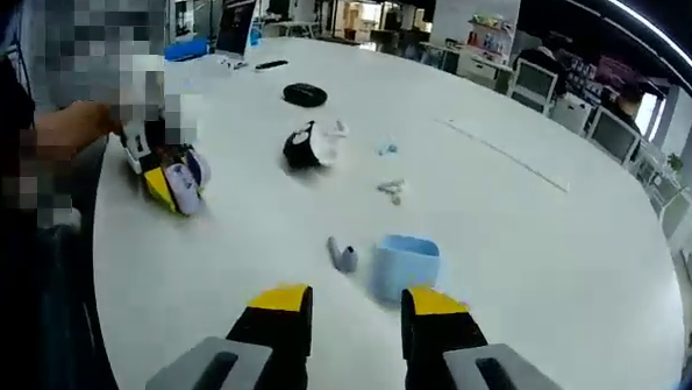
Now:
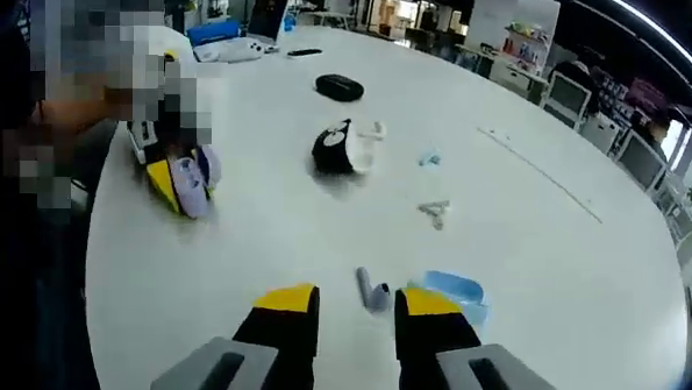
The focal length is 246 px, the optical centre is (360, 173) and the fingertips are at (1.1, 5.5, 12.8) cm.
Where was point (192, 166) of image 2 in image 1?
[184, 170]
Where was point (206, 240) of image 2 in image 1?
[200, 234]
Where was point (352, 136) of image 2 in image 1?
[317, 135]
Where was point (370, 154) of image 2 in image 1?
[334, 149]
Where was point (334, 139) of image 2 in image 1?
[299, 138]
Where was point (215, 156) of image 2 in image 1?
[204, 160]
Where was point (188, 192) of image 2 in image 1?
[183, 193]
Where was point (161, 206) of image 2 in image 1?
[157, 208]
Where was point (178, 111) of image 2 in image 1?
[163, 125]
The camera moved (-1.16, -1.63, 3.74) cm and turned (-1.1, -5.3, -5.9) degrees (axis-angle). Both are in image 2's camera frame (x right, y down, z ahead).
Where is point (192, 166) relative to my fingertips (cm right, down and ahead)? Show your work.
In image 1: (184, 170)
Lens distortion: too large to triangulate
Depth: about 17.0 cm
Right of the camera: about -14.0 cm
Down from the camera: about -0.6 cm
Offset = (right, down, depth) - fingertips = (-14.0, -0.6, 17.0) - (1.1, 5.5, 12.8) = (-15.1, -6.1, 4.2) cm
Would the fingertips close on that exact spot? no
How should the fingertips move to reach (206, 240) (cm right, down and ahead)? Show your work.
In image 1: (200, 234)
Lens distortion: too large to triangulate
Depth: about 15.8 cm
Right of the camera: about -11.9 cm
Down from the camera: about 5.2 cm
Offset = (right, down, depth) - fingertips = (-11.9, 5.2, 15.8) - (1.1, 5.5, 12.8) = (-13.0, -0.3, 3.0) cm
Would the fingertips close on that exact spot? no
